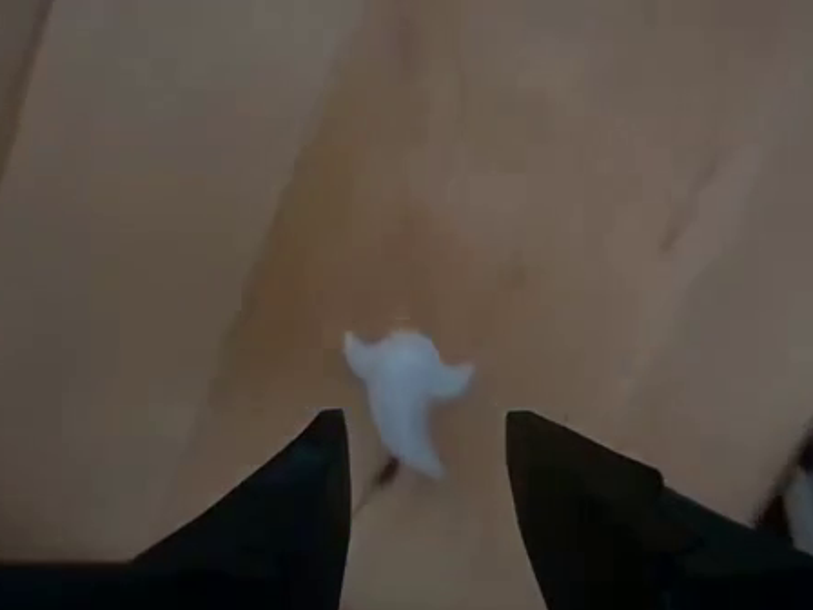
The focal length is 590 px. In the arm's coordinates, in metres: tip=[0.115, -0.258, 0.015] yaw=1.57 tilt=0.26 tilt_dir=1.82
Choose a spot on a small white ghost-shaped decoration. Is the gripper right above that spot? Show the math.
Small white ghost-shaped decoration: pixel (405, 393)
Going straight down, the gripper lands at: (406, 392)
Gap right in the picture ≈ 0.000 m
Gap up in the picture ≈ -0.001 m
Picture right, in the arm's axes = (cos(yaw), sin(yaw)) = (cos(1.57), sin(1.57)) = (0.001, 1.000)
Picture up, in the arm's axes = (-sin(yaw), cos(yaw)) = (-1.000, 0.001)
Move = gap right × picture right + gap up × picture up = 0.000 × (0.001, 1.000) + (-0.001) × (-1.000, 0.001) = (0.001, 0.000) m
New position = tip + move = (0.115, -0.258) + (0.001, 0.000) = (0.116, -0.258) m
Length of the move = √(0.001² + 0.000²) = 0.001 m
Lined up (within 0.02 m)? 0.001 < 0.02, so yes
